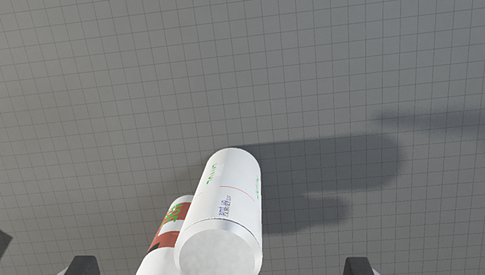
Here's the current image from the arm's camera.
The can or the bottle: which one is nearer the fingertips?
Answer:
the can
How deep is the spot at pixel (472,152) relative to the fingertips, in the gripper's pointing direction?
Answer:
16.5 centimeters
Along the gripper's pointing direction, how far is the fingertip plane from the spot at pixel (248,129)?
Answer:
17.6 centimeters
